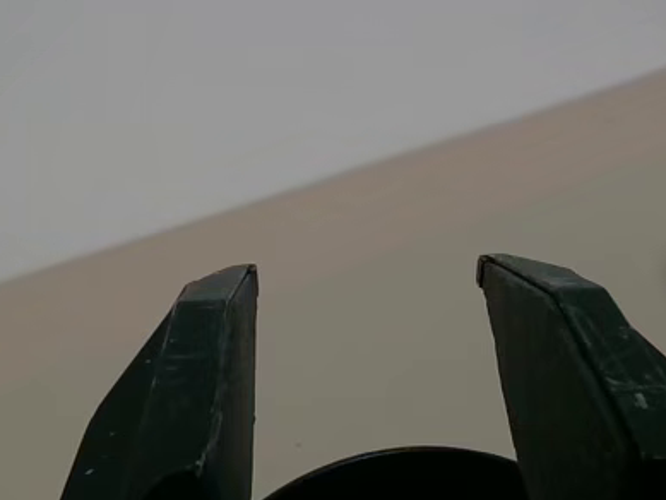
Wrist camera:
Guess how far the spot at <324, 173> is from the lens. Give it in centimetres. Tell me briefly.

About 63.8cm from the camera.

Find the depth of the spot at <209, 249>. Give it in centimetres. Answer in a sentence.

I'd estimate 56.5cm.

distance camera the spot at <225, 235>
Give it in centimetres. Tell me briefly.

Maybe 58.5cm.

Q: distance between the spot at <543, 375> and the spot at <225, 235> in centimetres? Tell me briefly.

Best guess: 51.9cm.

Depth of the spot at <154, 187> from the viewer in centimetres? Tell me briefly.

Roughly 56.5cm from the viewpoint.

